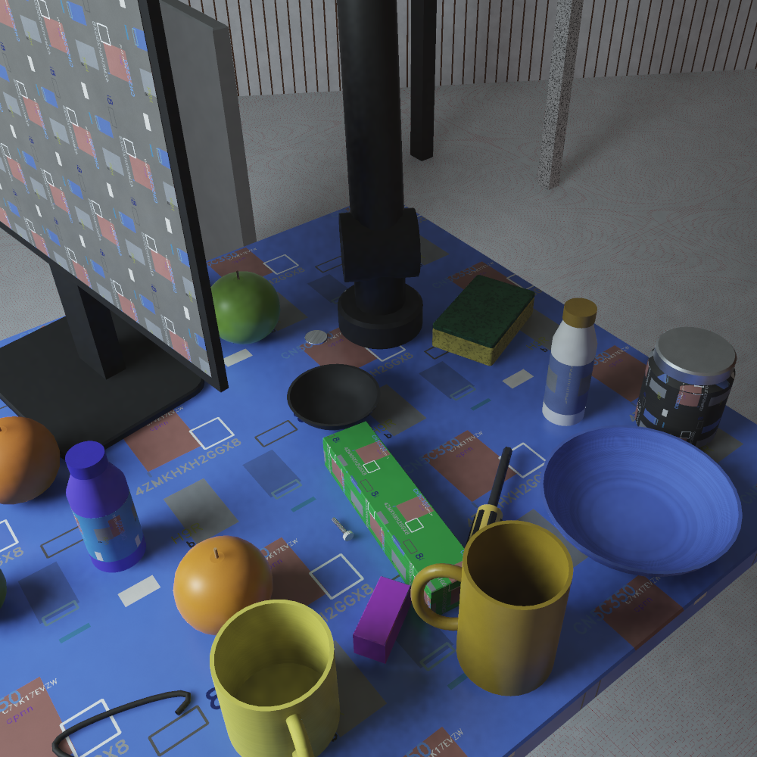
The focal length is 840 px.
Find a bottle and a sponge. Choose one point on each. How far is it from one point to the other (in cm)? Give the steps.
Bottle: at (104, 509), depth ~ 67.1 cm
Sponge: at (483, 319), depth ~ 93.0 cm
Gap across the image ~ 37.4 cm
Depth gap = 93.0 - 67.1 = 25.9 cm
Straight-line distance = sqrt(gap across the image**2 + depth gap**2) = sqrt(37.4**2 + 25.9**2) = 45.5 cm
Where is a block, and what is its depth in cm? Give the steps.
Pixel: (382, 619)
Opposite edges: (366, 656), (398, 581)
Apparent size = sqrt((398 - 366)**2 + (656 - 581)**2) = 82 px
Actual size ~ 6.3 cm
Depth = focal length * actual size / apparent size = 840 * 6.3 / 82 = 64.5 cm
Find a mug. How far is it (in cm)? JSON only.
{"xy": [494, 627], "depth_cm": 57.8}
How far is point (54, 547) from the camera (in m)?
0.74
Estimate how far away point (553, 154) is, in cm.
290.1
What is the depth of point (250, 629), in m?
0.61
